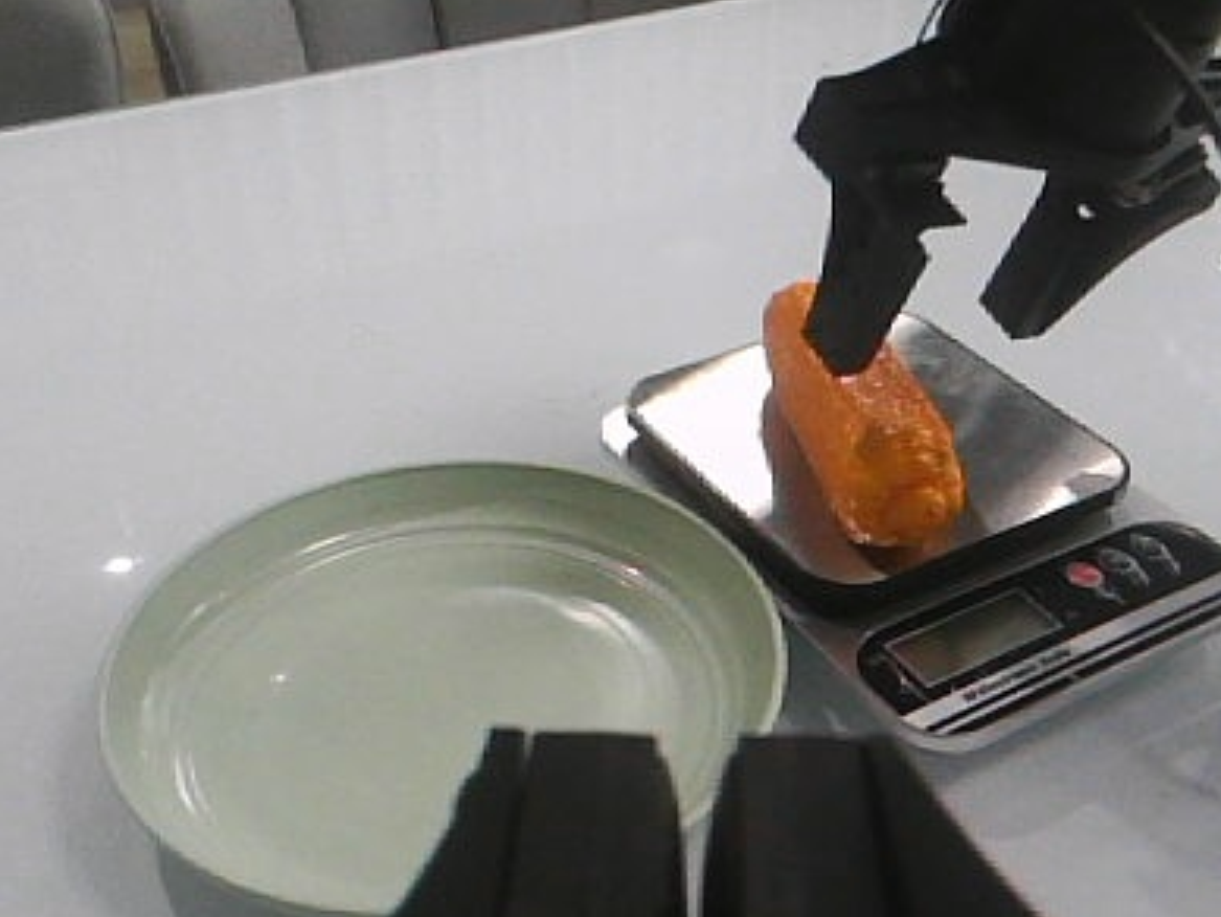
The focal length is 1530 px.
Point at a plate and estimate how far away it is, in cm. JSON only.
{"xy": [309, 683], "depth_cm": 47.0}
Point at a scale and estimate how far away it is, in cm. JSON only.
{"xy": [1056, 588], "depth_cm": 49.4}
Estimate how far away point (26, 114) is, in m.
1.016
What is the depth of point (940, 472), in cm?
46.7
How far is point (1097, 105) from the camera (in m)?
0.393
